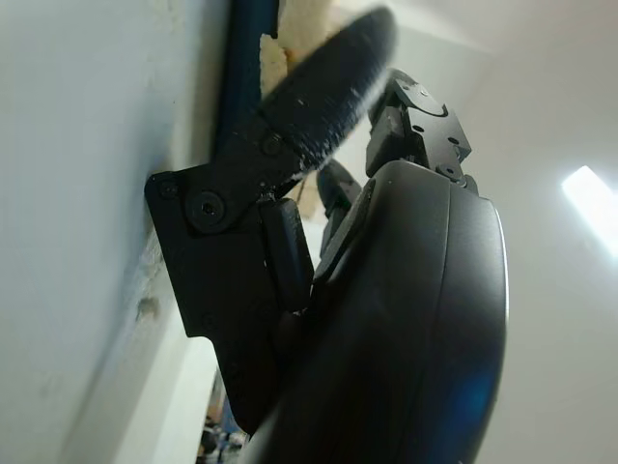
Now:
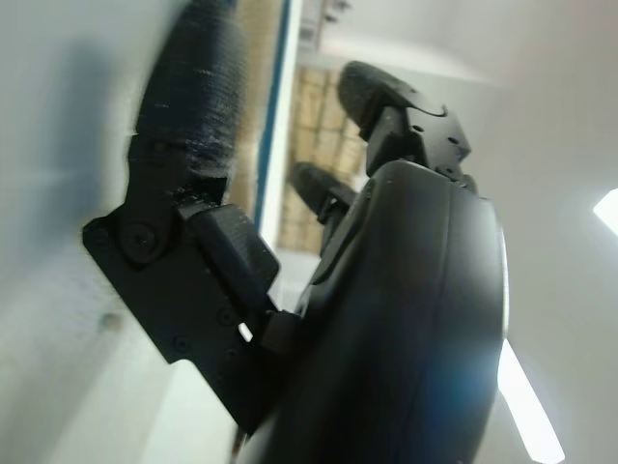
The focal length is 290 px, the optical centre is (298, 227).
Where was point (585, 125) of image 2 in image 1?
[566, 101]
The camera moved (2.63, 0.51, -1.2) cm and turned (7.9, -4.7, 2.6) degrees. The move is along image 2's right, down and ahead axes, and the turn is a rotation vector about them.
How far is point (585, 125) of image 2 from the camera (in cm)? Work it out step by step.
In image 1: (566, 101)
Lens distortion: too large to triangulate
Depth ≈ 223.8 cm
